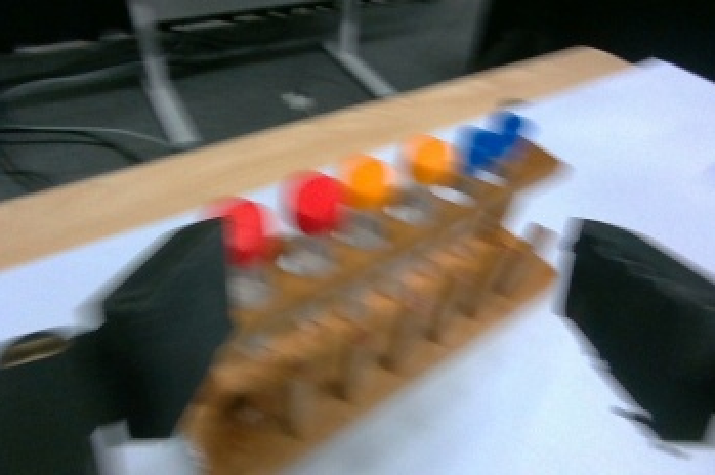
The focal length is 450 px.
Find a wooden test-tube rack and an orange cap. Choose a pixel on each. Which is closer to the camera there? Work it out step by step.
Wooden test-tube rack: pixel (355, 326), depth ≈ 24.6 cm
Orange cap: pixel (431, 152), depth ≈ 18.4 cm
Comparison: 18.4 < 24.6
Answer: orange cap
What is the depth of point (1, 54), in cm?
166.4
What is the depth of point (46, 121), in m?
1.408
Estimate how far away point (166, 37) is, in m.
1.804
